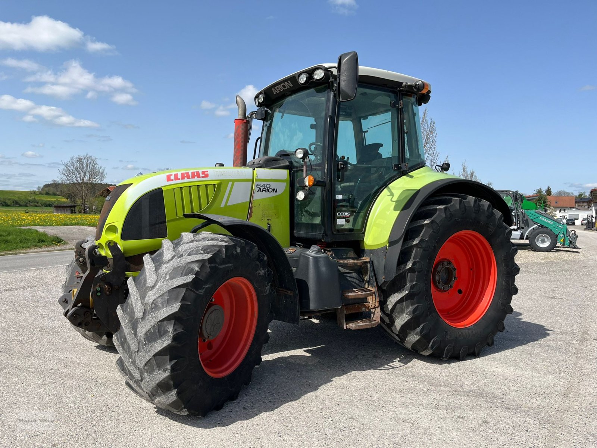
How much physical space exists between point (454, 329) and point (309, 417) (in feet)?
6.23

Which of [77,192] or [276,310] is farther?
[77,192]

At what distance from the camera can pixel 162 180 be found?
360cm

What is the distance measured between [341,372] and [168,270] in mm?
1832

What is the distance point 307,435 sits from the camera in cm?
272

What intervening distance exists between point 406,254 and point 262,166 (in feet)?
5.29

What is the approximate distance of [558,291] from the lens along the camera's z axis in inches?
318

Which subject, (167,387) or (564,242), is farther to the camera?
(564,242)

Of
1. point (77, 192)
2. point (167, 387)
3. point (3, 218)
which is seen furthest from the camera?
point (77, 192)

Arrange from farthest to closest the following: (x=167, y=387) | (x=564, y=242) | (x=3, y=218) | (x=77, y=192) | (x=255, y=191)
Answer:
(x=77, y=192)
(x=3, y=218)
(x=564, y=242)
(x=255, y=191)
(x=167, y=387)

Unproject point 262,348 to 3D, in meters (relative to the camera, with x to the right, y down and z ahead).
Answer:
(-0.36, 1.25, 4.44)

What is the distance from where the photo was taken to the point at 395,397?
329 cm

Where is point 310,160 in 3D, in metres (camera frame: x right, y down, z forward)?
(0.11, -0.60, 4.16)

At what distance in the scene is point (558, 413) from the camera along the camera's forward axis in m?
3.08

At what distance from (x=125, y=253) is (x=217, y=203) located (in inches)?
33.4

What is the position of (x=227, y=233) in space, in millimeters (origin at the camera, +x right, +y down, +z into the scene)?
(-637, 82, 3965)

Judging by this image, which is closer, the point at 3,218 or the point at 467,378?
the point at 467,378

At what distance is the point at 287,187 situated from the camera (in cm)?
422

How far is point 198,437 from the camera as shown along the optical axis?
105 inches

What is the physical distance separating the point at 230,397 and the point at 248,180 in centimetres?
181

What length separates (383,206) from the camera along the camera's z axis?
4227 mm

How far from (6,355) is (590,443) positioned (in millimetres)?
4743

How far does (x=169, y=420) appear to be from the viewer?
2873 millimetres
